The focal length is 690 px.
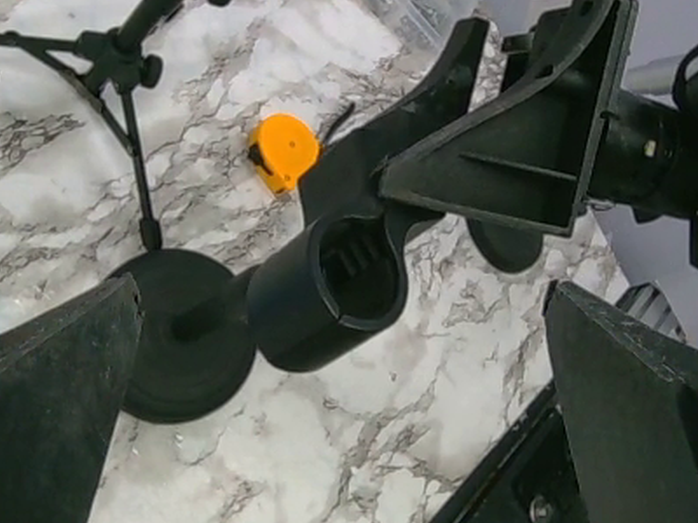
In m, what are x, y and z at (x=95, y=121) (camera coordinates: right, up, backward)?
(-0.170, 0.094, -0.456)

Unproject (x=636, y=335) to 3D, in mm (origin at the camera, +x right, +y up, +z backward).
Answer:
(46, -12, -109)

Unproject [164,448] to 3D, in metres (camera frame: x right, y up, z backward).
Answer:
(-0.112, -0.114, -0.428)

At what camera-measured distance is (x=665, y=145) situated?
31.1 cm

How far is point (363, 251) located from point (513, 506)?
0.43m

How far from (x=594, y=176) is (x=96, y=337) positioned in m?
0.24

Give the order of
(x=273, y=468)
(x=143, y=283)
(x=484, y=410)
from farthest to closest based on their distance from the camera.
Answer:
(x=484, y=410) → (x=273, y=468) → (x=143, y=283)

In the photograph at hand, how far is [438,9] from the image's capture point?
718 millimetres

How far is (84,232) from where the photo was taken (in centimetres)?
43.2

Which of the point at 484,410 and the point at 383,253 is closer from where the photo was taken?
the point at 383,253

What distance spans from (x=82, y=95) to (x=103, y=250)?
10.7 centimetres

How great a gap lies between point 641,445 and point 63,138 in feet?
1.38

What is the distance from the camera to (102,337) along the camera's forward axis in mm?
133

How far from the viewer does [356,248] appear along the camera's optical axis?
26.0cm

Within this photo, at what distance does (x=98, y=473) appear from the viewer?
0.441ft

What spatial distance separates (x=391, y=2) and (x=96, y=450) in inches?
24.78

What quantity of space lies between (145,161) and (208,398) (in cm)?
16.6

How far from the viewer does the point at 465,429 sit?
1.955 ft

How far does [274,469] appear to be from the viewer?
1.549 ft

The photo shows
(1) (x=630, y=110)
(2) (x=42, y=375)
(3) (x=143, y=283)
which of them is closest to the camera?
(2) (x=42, y=375)

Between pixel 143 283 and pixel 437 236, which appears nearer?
pixel 143 283

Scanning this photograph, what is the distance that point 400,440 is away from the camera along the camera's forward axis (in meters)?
0.55
